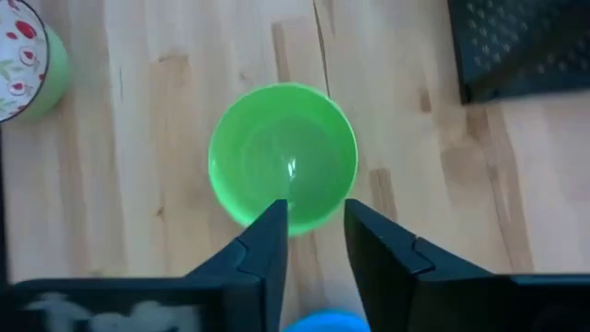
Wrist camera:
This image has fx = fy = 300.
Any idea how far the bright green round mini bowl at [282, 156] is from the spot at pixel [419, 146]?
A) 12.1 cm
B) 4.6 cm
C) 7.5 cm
A
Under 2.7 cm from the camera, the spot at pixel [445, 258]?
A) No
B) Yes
A
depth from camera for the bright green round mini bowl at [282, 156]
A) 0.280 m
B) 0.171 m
A
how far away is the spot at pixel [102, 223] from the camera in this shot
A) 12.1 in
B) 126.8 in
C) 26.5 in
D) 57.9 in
A
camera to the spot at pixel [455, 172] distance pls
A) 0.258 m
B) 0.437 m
A
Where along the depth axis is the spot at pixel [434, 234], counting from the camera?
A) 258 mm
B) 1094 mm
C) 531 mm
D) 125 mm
A
